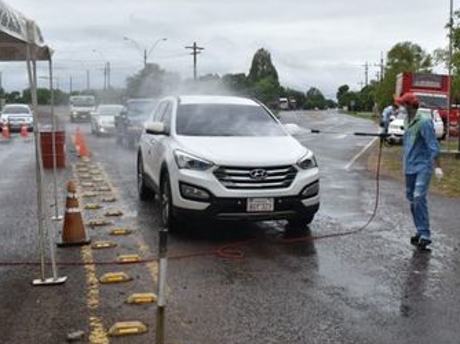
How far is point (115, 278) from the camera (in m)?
6.18
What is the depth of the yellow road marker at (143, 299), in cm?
556.6
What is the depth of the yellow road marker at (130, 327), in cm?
482.4
